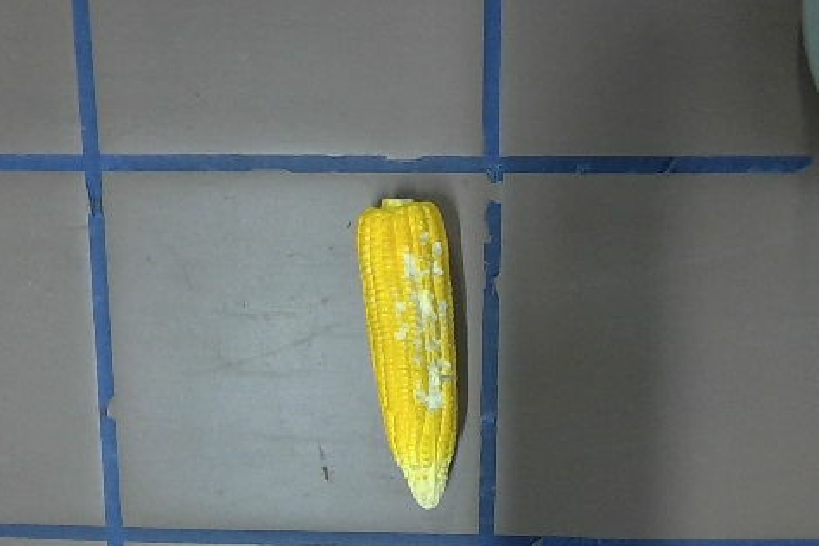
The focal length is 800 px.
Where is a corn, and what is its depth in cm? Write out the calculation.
Position in the image: (401, 235)
Edge pixels: (398, 200), (424, 506)
Apparent size = sqrt((424 - 398)^2 + (506 - 200)^2) = 307 px
Actual size: about 18.7 cm
Distance = focal length * actual size / apparent size = 800 * 18.7 / 307 = 48.7 cm
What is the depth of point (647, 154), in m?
0.467
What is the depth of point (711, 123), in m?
0.462
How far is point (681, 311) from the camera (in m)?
0.482
